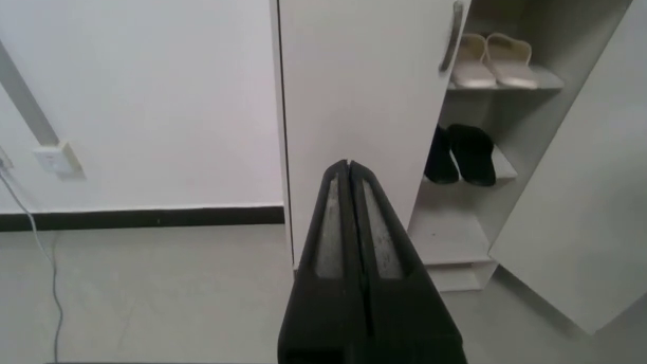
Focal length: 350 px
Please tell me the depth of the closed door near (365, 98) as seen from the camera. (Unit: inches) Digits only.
23.1
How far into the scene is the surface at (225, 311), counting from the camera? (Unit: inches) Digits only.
38.7
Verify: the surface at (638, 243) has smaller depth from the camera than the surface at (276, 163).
yes
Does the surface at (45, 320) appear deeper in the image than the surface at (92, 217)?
no
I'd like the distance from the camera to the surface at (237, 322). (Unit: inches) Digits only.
37.9
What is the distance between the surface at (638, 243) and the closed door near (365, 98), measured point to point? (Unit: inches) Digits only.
22.6
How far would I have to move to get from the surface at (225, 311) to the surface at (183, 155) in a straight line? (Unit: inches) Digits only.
18.5
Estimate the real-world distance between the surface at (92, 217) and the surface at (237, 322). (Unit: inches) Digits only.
24.1
